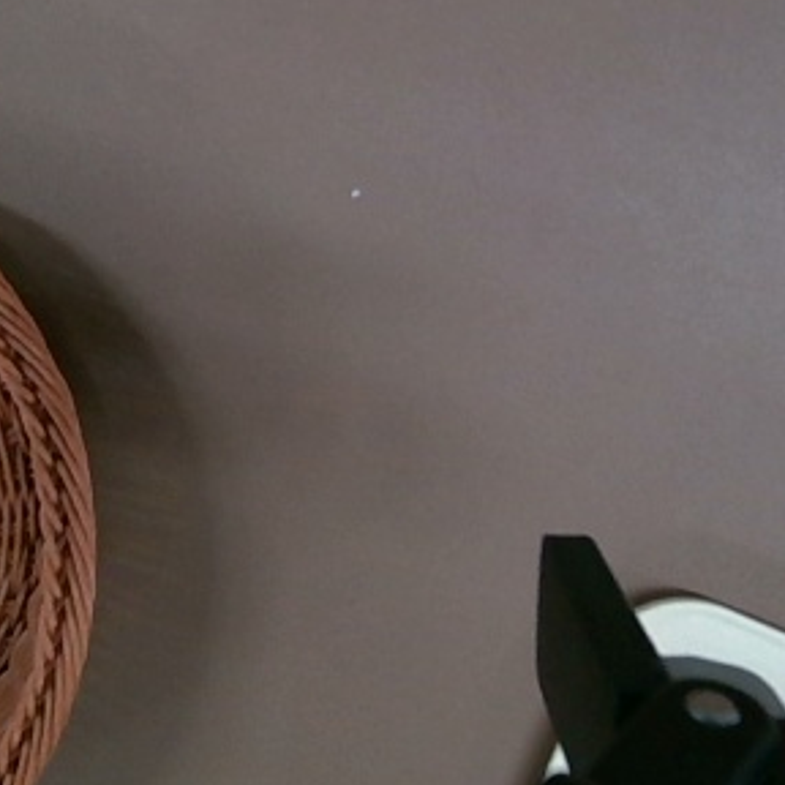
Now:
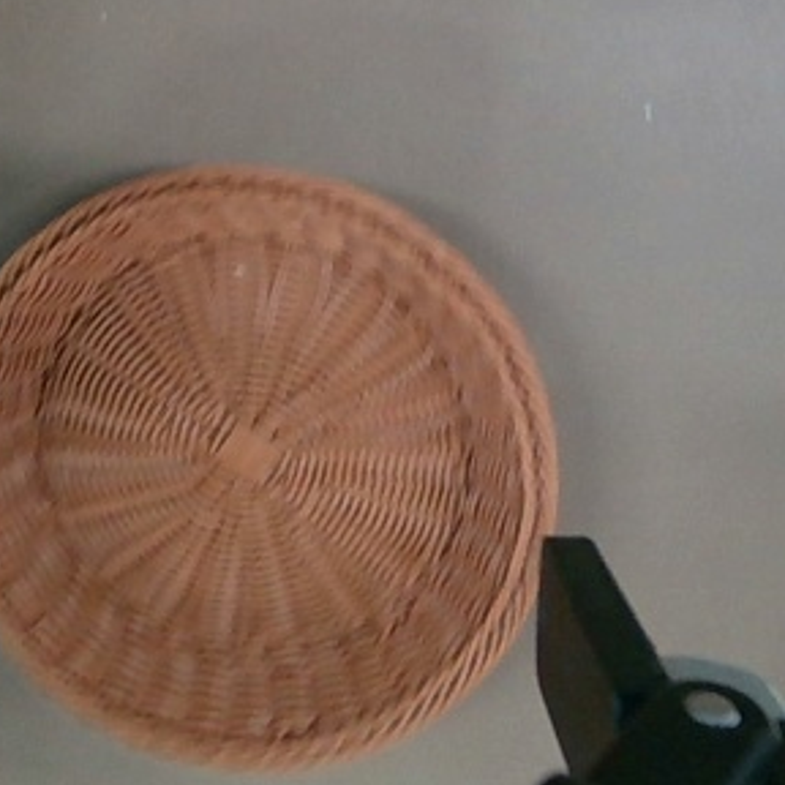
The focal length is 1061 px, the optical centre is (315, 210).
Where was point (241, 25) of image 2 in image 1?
out of view
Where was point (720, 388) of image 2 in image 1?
[376, 583]
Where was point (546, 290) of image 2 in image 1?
[183, 394]
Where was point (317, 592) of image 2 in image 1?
out of view
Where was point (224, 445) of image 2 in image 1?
out of view
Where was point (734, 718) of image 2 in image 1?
on the gripper
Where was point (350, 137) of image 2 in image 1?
out of view
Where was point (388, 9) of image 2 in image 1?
out of view
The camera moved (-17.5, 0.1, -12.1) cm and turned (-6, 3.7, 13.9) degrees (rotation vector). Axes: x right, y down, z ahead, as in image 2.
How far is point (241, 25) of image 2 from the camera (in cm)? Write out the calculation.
Match in image 1: out of view, so can't triangulate
Depth ≈ 51.5 cm
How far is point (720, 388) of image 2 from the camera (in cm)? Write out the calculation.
Match in image 1: (376, 583)
Lens distortion: small
Without the rotation = (376, 583) rotated by (6, -3.7, -13.9) degrees = (379, 446)
Shift in x = 379 − 720 = -341 px
Pixels from centre = 379 − 315 = 64 px
Depth = (focal length × move right − pixels from centre × move ahead) ÷ shift = (1061 × (-17.5) − 64 × (-12.1)) ÷ (-341) = (-18567.5 − (-774.4)) ÷ (-341) = -17793.1 ÷ (-341) = 52.2 cm
